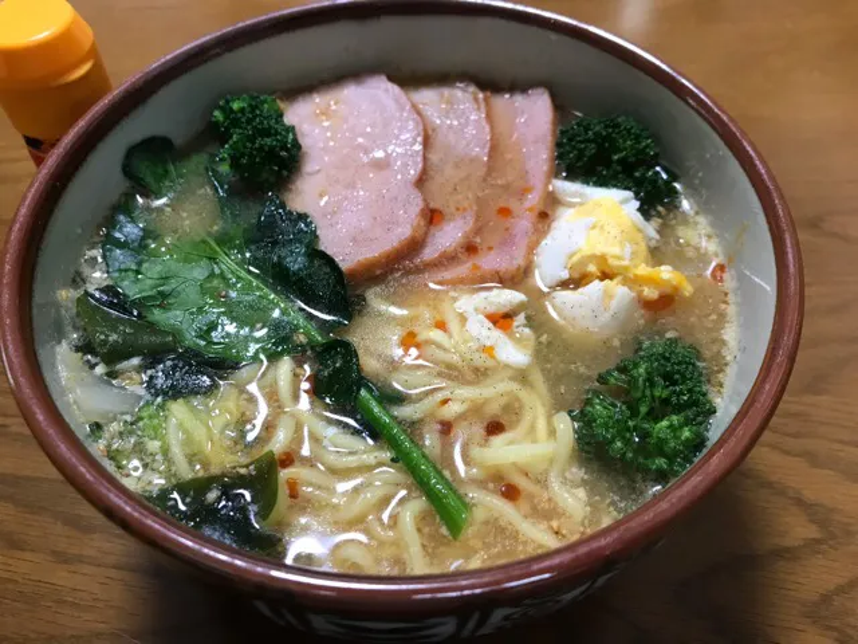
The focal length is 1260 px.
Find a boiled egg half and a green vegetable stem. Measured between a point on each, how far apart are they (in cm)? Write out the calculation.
Boiled egg half: at (602, 260), depth ≈ 30.9 cm
Green vegetable stem: at (251, 290), depth ≈ 31.2 cm
Offset across the image ≈ 8.7 cm
Depth offset = 31.2 - 30.9 = 0.3 cm
Total distance = √(offset across the image² + depth offset²) = √(8.7² + 0.3²) = 8.7 cm
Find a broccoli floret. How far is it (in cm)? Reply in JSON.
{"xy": [648, 412], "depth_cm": 28.8}
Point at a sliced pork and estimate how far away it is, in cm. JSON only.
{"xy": [361, 172], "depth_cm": 33.5}
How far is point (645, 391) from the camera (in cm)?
28.9
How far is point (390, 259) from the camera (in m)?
0.32
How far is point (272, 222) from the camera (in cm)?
32.1
